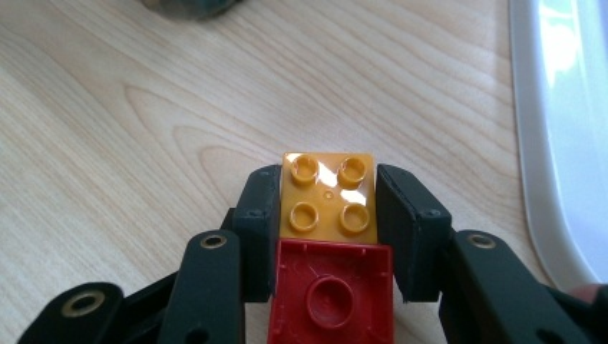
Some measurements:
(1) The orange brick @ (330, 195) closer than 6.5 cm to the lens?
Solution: Nope
